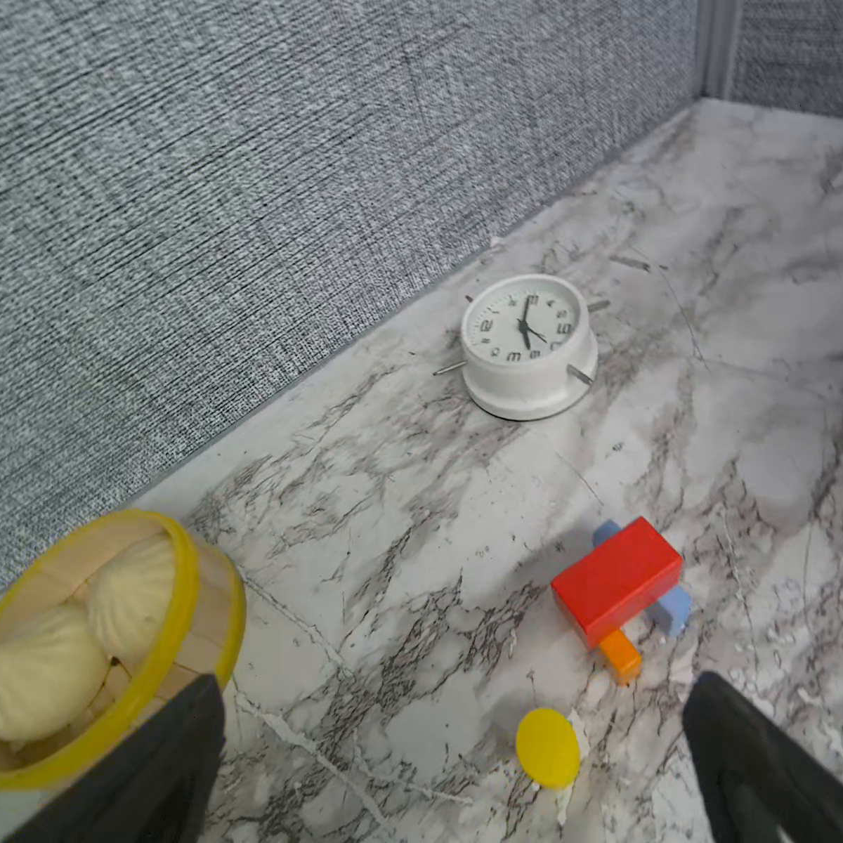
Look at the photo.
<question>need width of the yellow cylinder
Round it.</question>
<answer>Approx. 1 in.</answer>
